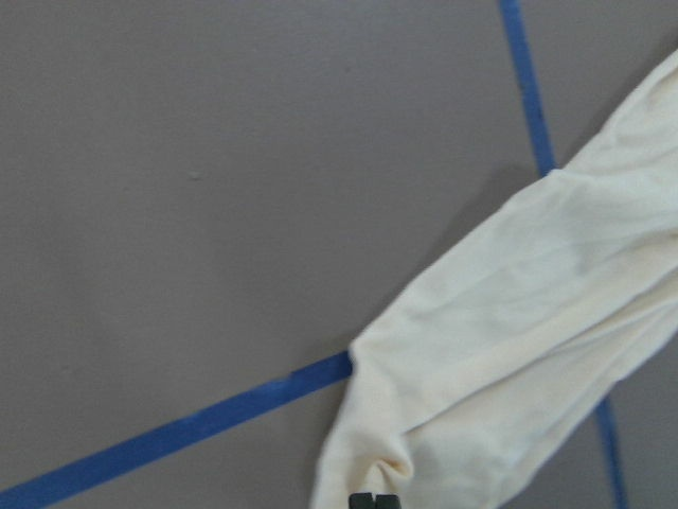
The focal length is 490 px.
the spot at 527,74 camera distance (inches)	8.4
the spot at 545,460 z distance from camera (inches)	8.4
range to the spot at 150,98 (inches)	6.4
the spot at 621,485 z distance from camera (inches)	9.0
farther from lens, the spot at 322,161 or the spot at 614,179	spot at 614,179
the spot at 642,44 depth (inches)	9.2
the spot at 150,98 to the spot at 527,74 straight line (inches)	6.1
